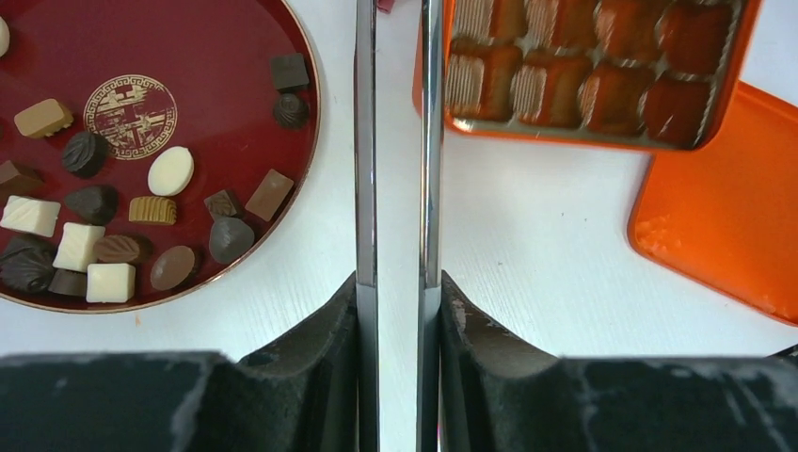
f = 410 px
If the square orange gridded tin at pixel (608,72) gets towed away from the middle of the image, which side goes last, left or right?
1. left 2. right
-> 1
If this photo were placed immediately to the right of another photo, would the square orange gridded tin at pixel (608,72) be closer to the join than to this photo's outer edge?
1. no 2. yes
-> 1
